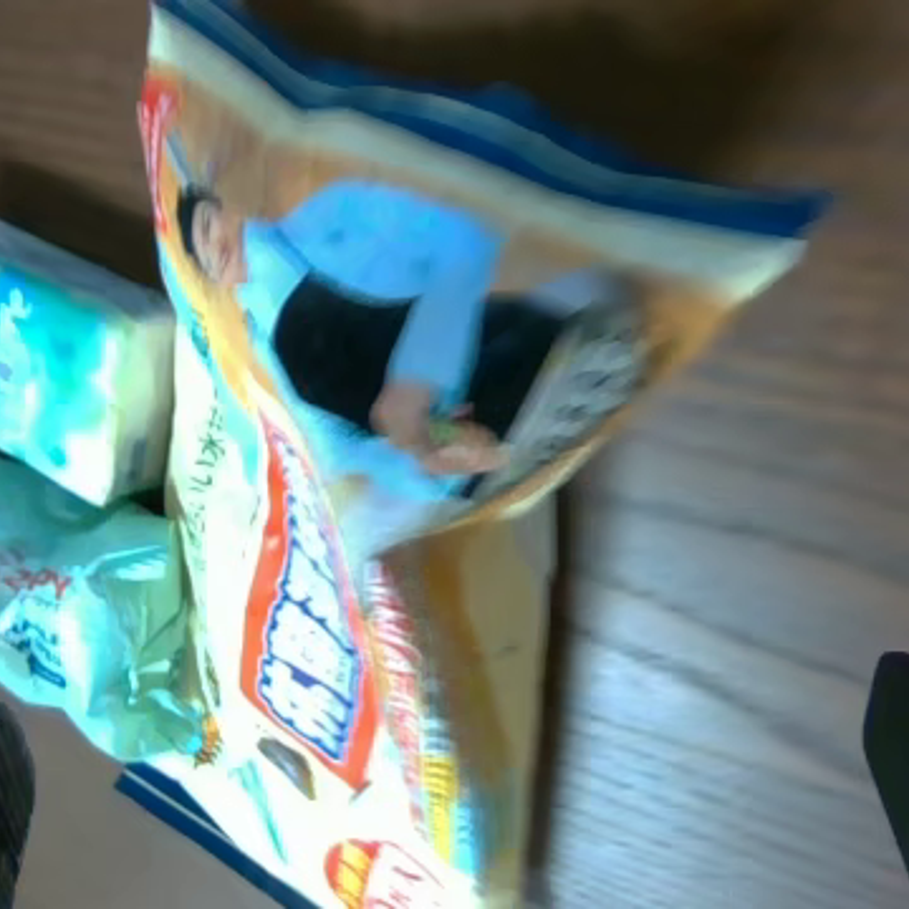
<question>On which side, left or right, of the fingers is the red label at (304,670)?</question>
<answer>Left</answer>
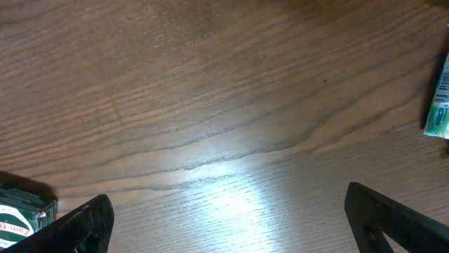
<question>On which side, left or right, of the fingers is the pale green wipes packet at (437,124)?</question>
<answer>Right</answer>
